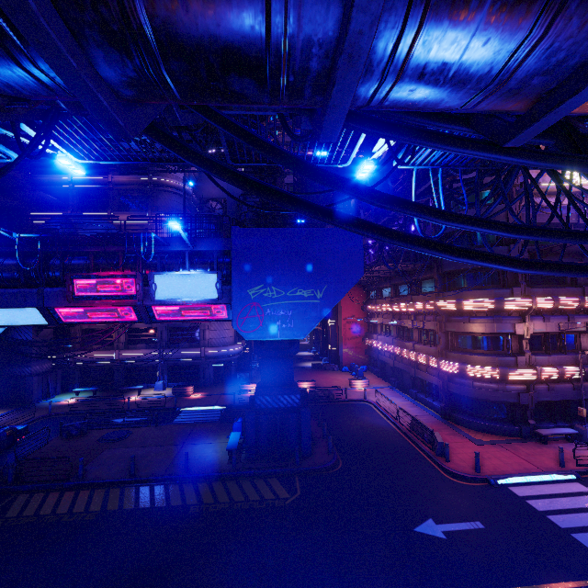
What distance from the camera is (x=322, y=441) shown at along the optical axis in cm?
1994

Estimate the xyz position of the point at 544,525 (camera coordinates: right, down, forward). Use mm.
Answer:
(10365, 9566, 12172)

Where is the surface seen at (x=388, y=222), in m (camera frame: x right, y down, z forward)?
(5.80, -4.39, 18.11)

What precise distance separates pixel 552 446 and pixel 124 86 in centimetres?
2634

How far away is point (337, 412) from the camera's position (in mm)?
26172

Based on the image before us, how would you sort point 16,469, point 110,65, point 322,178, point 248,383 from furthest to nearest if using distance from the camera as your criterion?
point 248,383
point 16,469
point 322,178
point 110,65

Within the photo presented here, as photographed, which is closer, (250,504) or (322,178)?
(322,178)

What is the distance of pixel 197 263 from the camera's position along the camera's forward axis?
16.3m

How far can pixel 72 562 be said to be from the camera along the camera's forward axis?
35.5 feet

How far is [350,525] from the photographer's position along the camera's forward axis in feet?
40.5

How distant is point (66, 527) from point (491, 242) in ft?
96.1

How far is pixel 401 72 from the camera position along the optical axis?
5.93ft

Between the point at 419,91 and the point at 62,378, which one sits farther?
the point at 62,378

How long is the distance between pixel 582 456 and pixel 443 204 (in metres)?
18.7

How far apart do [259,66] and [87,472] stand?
21999 mm

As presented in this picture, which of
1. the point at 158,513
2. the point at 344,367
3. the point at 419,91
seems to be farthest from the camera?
the point at 344,367

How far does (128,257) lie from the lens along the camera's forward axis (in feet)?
53.2

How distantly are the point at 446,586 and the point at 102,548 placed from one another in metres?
12.6

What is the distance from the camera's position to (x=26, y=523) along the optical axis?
510 inches

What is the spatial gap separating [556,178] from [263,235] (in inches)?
553

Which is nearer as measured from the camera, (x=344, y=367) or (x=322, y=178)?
(x=322, y=178)

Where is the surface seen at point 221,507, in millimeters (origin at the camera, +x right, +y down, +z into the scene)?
(-3362, 9956, 13703)

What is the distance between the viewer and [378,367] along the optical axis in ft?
130
